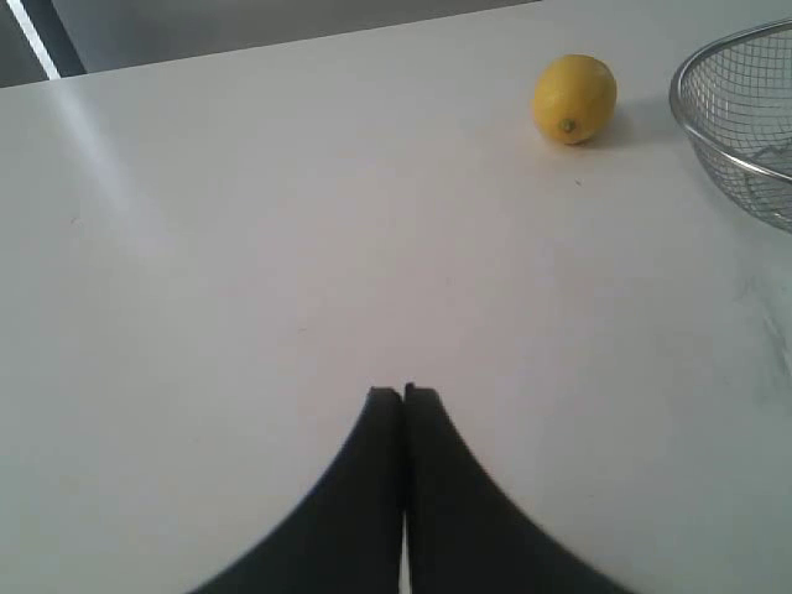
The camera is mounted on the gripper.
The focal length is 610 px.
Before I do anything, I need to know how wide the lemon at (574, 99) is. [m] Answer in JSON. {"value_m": 0.054}
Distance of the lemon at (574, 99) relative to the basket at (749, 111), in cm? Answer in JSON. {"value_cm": 11.4}
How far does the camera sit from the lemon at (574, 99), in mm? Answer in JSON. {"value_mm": 401}
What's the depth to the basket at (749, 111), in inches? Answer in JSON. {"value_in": 15.8}
